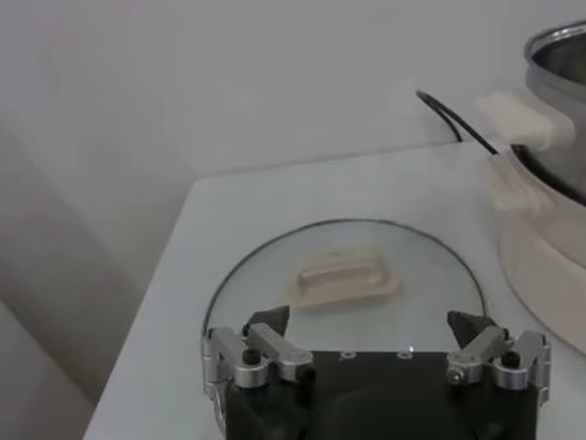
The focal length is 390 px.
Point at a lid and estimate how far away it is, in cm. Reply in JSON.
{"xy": [372, 281], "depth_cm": 36.7}
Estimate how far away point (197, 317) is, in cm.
40.1
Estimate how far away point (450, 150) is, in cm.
62.7
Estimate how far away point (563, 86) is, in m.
0.25
